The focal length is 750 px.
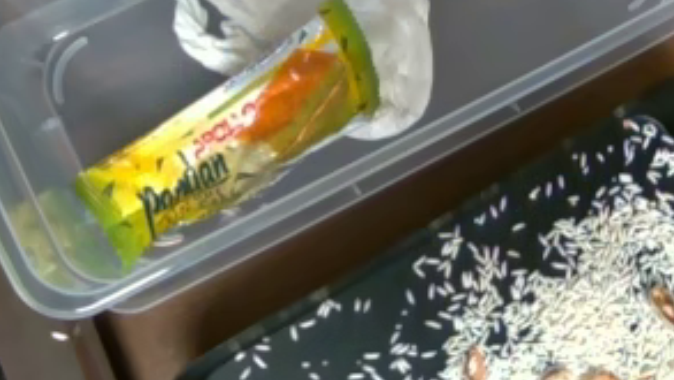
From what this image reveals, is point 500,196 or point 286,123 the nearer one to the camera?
point 286,123

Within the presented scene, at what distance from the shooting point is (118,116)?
334 mm

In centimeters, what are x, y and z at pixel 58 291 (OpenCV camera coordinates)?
(-8.3, 3.0, 22.7)

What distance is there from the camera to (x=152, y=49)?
1.108 feet

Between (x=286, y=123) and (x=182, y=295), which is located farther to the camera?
(x=182, y=295)

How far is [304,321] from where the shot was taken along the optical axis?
13.06 inches

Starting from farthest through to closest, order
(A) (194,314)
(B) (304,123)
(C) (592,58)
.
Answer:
(A) (194,314)
(B) (304,123)
(C) (592,58)

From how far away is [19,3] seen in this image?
0.956 ft

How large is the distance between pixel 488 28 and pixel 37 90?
0.679ft

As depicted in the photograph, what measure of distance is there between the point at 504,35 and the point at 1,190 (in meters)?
0.230

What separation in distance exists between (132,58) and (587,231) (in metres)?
0.222

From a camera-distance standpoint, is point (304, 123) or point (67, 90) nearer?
point (304, 123)

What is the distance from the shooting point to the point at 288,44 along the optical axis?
29.6 cm

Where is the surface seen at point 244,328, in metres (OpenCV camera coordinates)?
(-0.040, 0.060, 0.332)

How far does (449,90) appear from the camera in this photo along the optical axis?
0.348 m

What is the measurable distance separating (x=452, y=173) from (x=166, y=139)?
130 millimetres

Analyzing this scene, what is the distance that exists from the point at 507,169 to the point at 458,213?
0.106ft

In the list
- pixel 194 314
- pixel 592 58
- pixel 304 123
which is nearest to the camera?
pixel 592 58

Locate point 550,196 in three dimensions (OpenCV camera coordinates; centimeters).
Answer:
(9.9, 0.3, 34.4)

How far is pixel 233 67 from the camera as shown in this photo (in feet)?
1.057

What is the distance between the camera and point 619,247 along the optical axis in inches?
13.48

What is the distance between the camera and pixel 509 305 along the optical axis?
0.337m

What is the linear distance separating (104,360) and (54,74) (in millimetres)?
126
